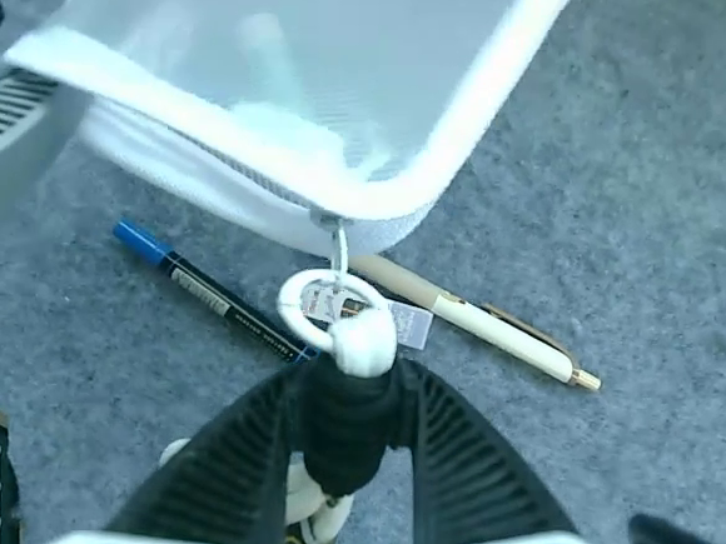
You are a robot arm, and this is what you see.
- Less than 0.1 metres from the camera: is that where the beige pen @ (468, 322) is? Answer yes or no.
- no
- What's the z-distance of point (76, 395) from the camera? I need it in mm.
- 248 millimetres
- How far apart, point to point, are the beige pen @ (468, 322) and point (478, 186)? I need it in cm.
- 6 centimetres
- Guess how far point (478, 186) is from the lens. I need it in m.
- 0.24 metres
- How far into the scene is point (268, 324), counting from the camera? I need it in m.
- 0.24 metres
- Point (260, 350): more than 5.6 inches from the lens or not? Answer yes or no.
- yes
